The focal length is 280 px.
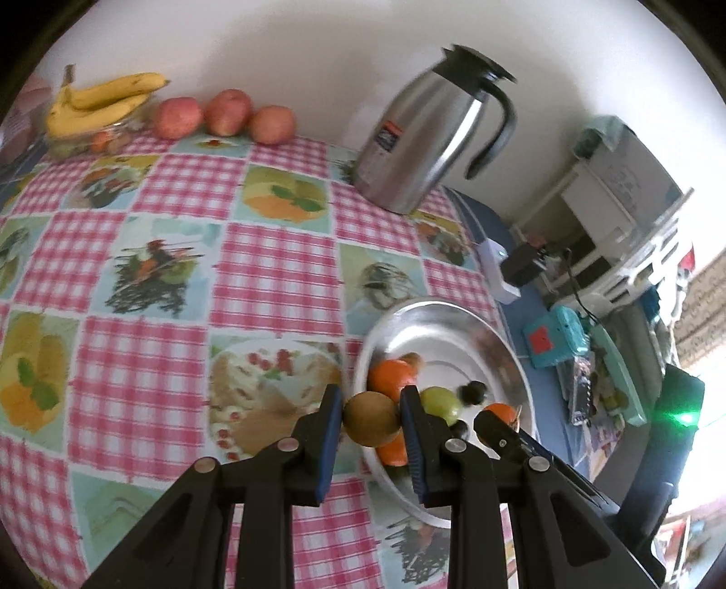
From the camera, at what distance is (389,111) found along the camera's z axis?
297 millimetres

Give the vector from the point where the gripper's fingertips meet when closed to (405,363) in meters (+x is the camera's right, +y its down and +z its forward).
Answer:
(0.033, 0.003, 0.108)

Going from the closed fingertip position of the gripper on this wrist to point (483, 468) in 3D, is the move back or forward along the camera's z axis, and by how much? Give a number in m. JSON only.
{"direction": "back", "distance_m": 0.066}

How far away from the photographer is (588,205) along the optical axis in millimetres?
448

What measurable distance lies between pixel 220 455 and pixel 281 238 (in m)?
0.22

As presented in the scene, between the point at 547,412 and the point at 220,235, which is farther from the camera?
the point at 547,412

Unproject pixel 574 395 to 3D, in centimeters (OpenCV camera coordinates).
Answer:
(35.5, 13.1, 37.1)

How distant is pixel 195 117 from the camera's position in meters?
0.26

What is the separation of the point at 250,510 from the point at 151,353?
0.605ft

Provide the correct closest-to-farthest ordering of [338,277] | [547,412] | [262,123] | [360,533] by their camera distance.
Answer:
[360,533] < [338,277] < [262,123] < [547,412]

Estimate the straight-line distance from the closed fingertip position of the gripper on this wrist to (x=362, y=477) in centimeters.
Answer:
11.7

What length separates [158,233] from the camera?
21.0 cm

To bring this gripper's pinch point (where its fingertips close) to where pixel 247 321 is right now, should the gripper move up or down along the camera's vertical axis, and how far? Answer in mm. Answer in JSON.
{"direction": "up", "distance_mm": 32}

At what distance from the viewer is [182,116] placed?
0.797 ft

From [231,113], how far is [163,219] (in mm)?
207

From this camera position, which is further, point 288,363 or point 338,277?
point 338,277

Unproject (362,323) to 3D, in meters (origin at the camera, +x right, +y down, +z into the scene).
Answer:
(-0.005, 0.004, 0.273)

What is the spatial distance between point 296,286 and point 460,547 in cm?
24.7

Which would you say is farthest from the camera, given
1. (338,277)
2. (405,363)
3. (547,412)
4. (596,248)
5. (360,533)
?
(596,248)

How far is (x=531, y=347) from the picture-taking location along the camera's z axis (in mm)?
388

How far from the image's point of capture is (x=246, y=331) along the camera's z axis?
0.21m

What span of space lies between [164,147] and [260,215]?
21.5cm

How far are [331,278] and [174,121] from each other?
331 mm

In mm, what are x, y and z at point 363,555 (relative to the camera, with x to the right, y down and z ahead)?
(-4, 188, 162)

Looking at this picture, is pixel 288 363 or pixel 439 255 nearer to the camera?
pixel 288 363

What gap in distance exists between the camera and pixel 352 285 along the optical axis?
0.29 m

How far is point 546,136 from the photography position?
0.42 m
